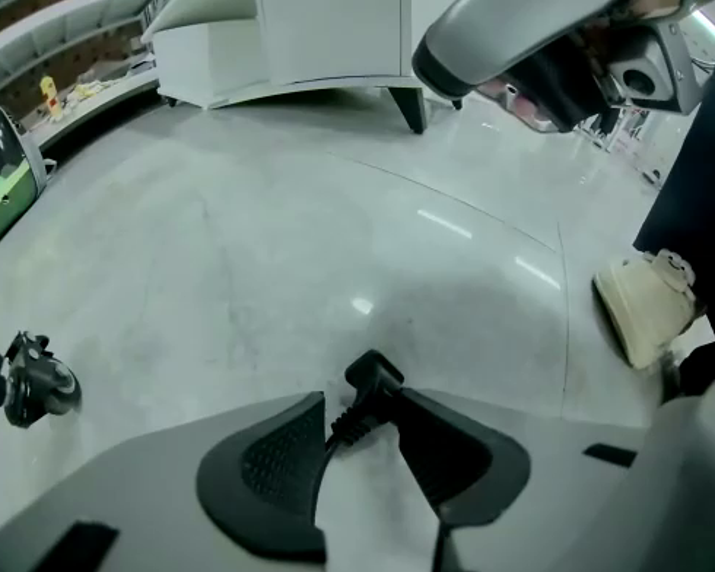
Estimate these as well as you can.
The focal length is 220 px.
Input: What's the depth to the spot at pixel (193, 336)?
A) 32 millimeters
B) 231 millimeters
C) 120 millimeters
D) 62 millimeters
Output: C
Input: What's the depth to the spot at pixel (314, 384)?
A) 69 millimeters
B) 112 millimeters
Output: B
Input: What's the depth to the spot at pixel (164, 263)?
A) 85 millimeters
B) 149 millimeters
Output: B
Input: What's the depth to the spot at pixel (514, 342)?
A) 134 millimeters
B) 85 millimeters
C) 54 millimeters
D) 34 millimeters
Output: A
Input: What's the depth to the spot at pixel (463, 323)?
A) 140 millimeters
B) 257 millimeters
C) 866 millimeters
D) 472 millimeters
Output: A
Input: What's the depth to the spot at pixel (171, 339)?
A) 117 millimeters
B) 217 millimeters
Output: A
